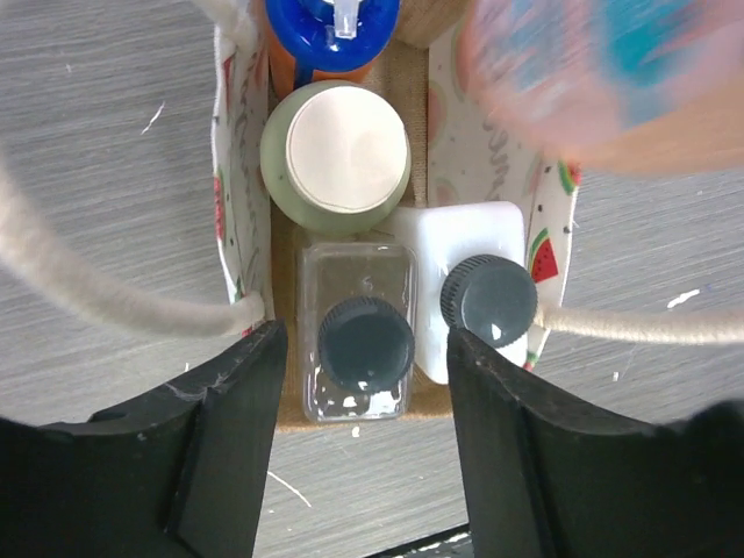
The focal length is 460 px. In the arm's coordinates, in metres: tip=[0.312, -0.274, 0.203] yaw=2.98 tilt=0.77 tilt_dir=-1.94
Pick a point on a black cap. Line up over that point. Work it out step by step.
Black cap: at (365, 337)
Where the gripper would land: (359, 324)
Gap right in the picture ≈ 0.002 m
Gap up in the picture ≈ -0.005 m
Picture right, in the arm's axes = (cos(yaw), sin(yaw)) = (cos(2.98), sin(2.98)) = (-0.987, 0.161)
Picture up, in the arm's axes = (-sin(yaw), cos(yaw)) = (-0.161, -0.987)
Move = gap right · picture right + gap up · picture up = 0.002 · (-0.987, 0.161) + (-0.005) · (-0.161, -0.987) = (-0.001, 0.005) m
Target = tip + move = (0.312, -0.274) + (-0.001, 0.005) = (0.311, -0.269) m
Length of the move = √((-0.001)² + 0.005²) = 0.005 m
Lined up before moving (within 0.02 m)? 0.005 < 0.02, so yes
